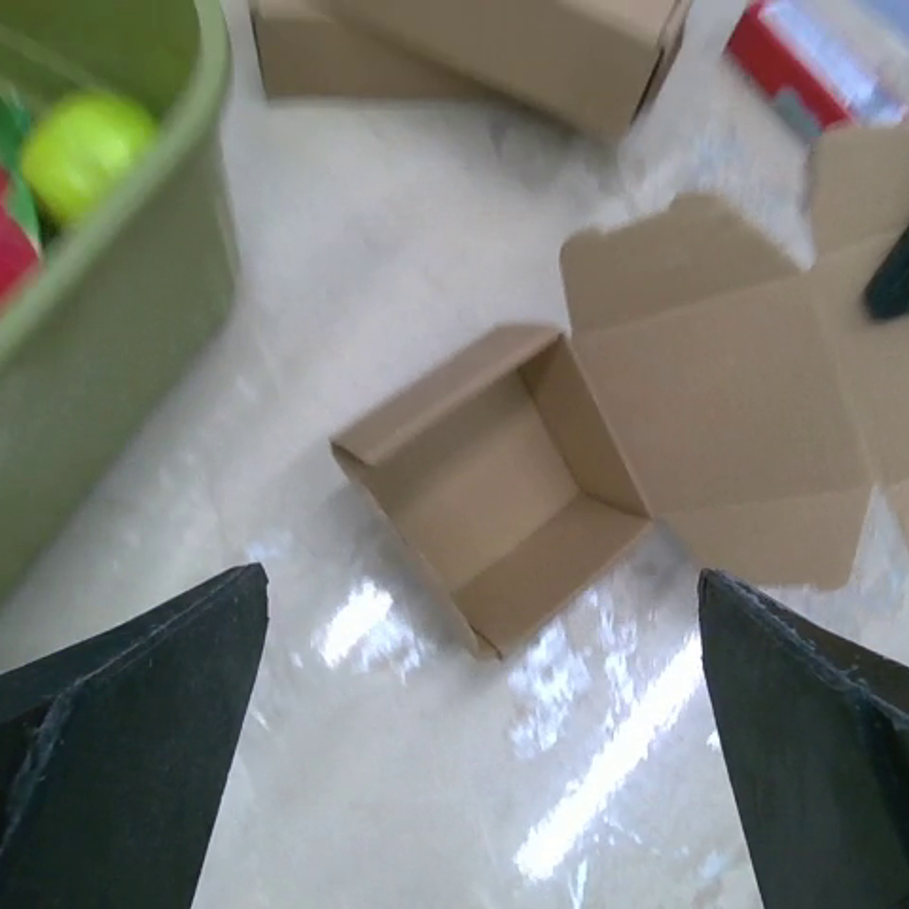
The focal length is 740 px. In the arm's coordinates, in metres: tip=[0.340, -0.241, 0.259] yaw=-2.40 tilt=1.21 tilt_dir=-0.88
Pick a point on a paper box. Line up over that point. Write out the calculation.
Paper box: at (320, 55)
Spot straight below the gripper: (425, 677)
Gap right in the image ≈ -0.080 m
Gap up in the image ≈ 0.347 m
Image right, in the arm's axes = (cos(yaw), sin(yaw)) = (cos(-2.40), sin(-2.40)) = (-0.737, -0.675)
Image up, in the arm's axes = (-sin(yaw), cos(yaw)) = (0.675, -0.737)
Move = gap right · image right + gap up · image up = -0.080 · (-0.737, -0.675) + 0.347 · (0.675, -0.737) = (0.293, -0.202) m
New position = tip + move = (0.340, -0.241) + (0.293, -0.202) = (0.633, -0.443) m
Length of the move = √(0.293² + (-0.202)²) = 0.356 m
Lined up before moving (within 0.02 m)? 0.356 ≥ 0.02, so no
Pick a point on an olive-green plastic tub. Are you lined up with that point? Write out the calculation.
Olive-green plastic tub: at (25, 417)
Spot straight below the gripper: (425, 677)
Gap right in the image ≈ -0.151 m
Gap up in the image ≈ 0.076 m
Image right, in the arm's axes = (cos(yaw), sin(yaw)) = (cos(-2.40), sin(-2.40)) = (-0.737, -0.675)
Image up, in the arm's axes = (-sin(yaw), cos(yaw)) = (0.675, -0.737)
Move = gap right · image right + gap up · image up = -0.151 · (-0.737, -0.675) + 0.076 · (0.675, -0.737) = (0.163, 0.046) m
New position = tip + move = (0.340, -0.241) + (0.163, 0.046) = (0.503, -0.195) m
Length of the move = √(0.163² + 0.046²) = 0.169 m
Lined up (within 0.02 m)? 0.169 ≥ 0.02, so no
